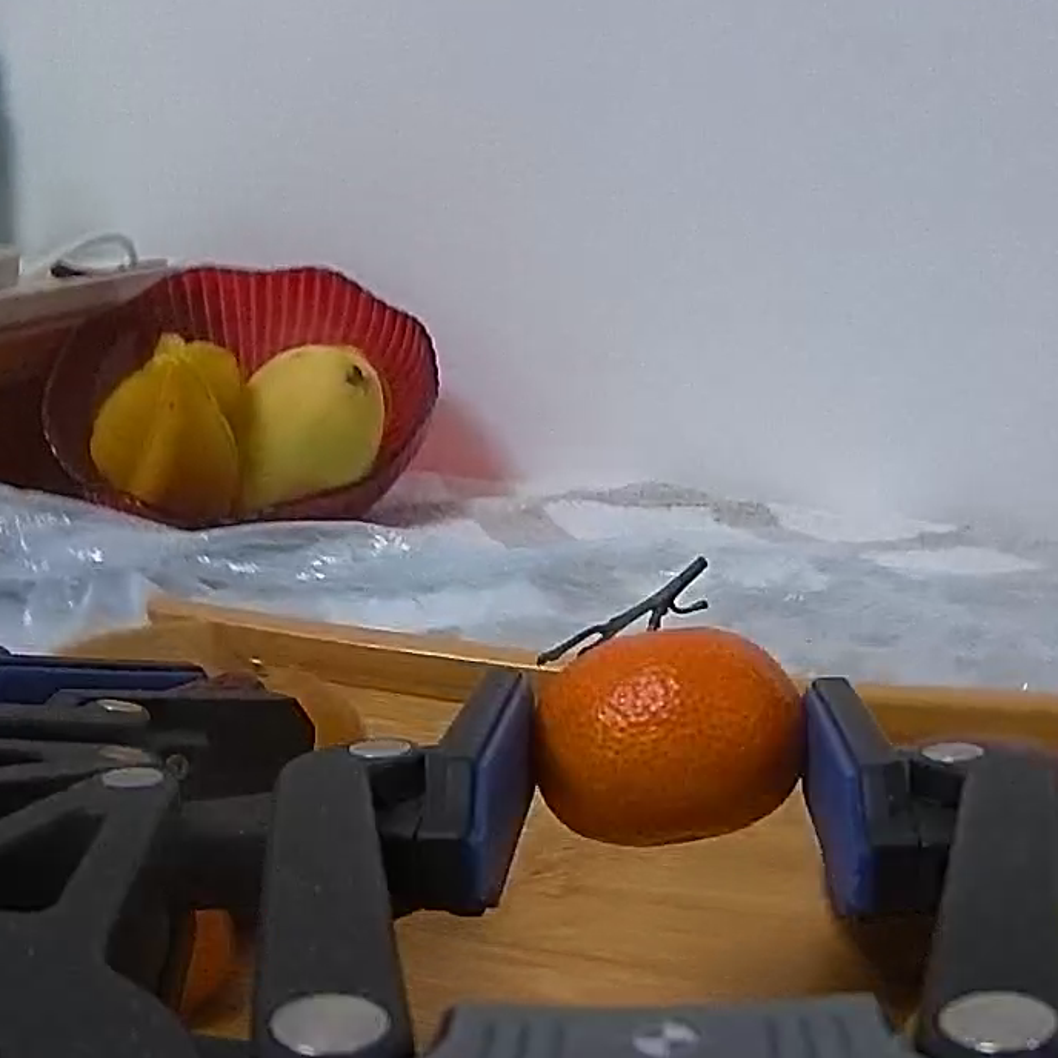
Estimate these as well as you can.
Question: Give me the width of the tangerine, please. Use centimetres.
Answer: ~3.3 cm

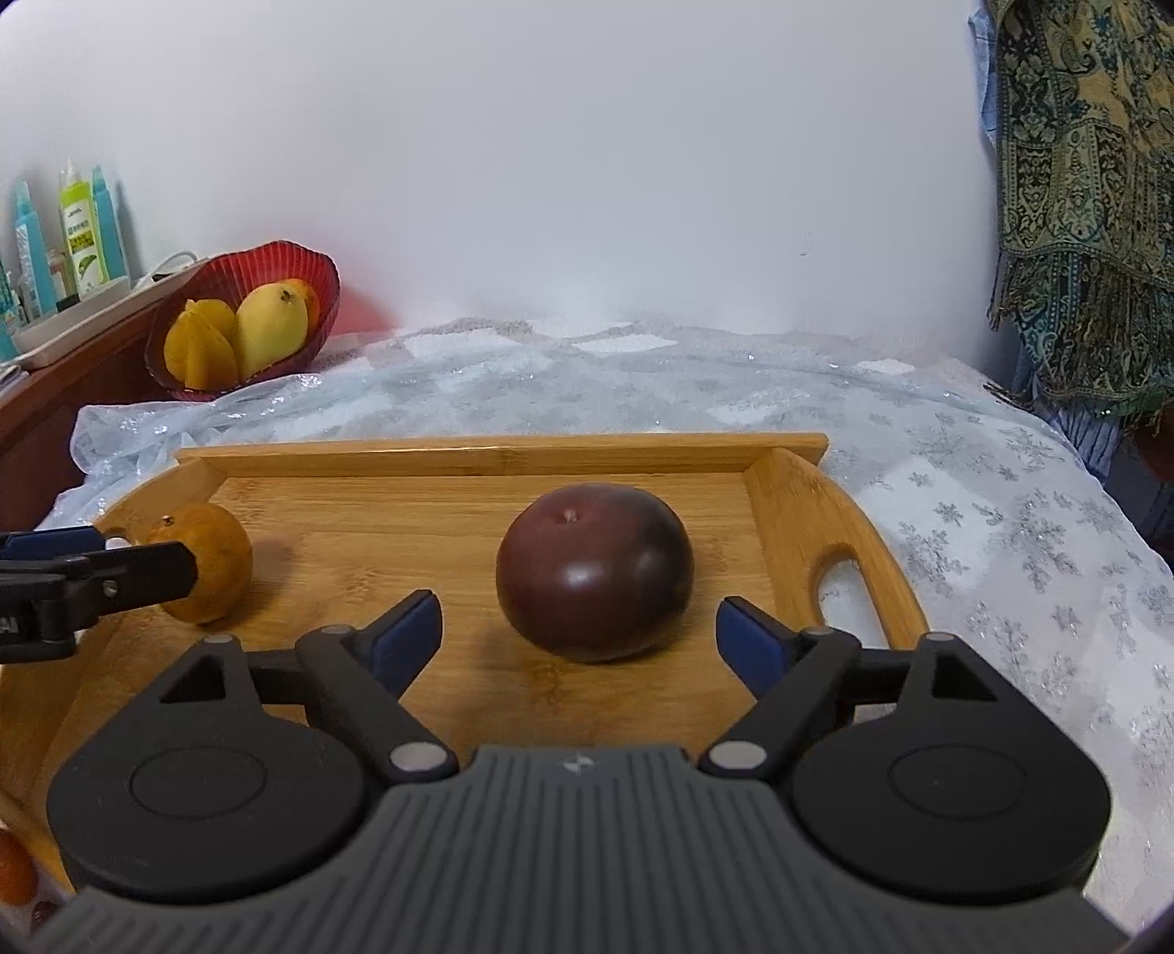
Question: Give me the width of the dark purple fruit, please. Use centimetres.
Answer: ~6.4 cm

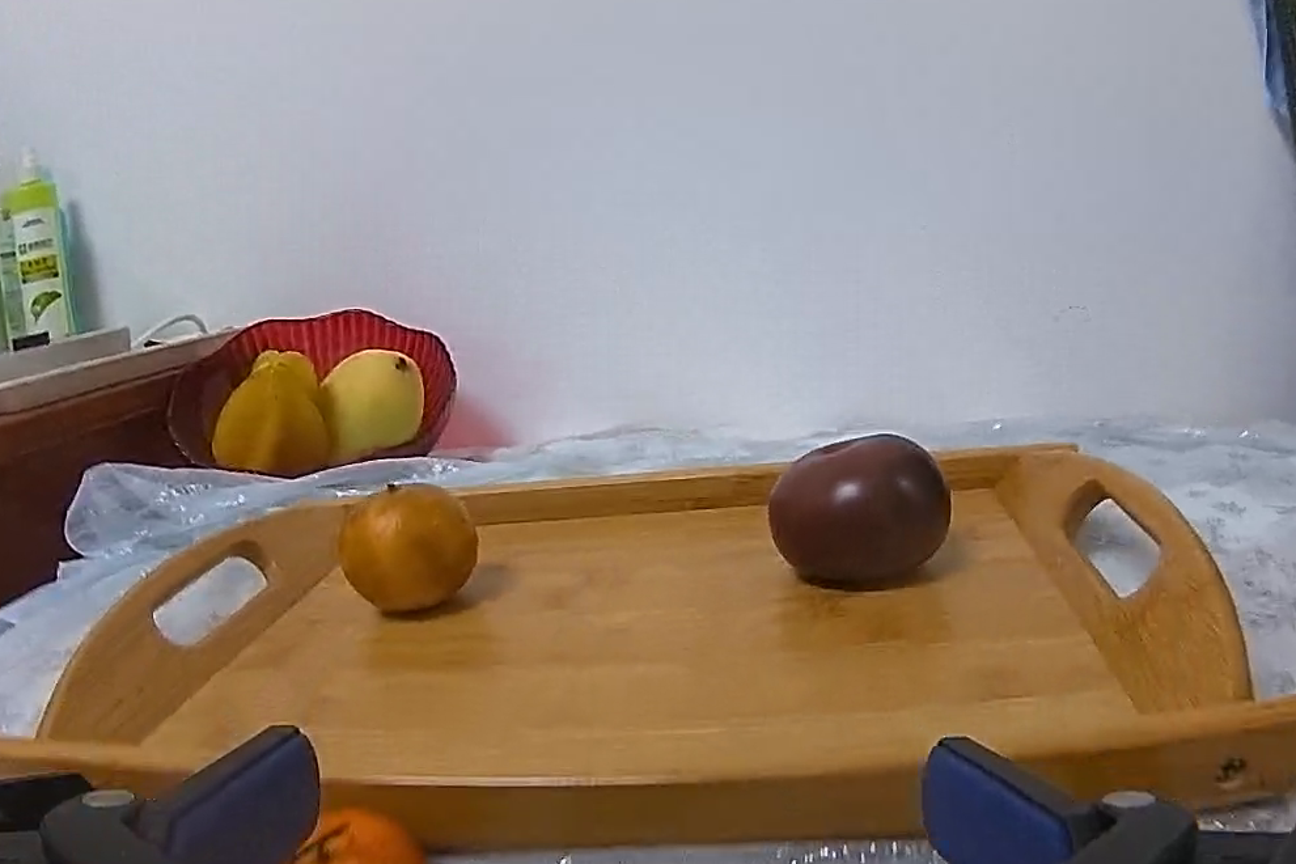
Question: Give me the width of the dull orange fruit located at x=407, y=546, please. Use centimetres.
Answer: ~5.3 cm

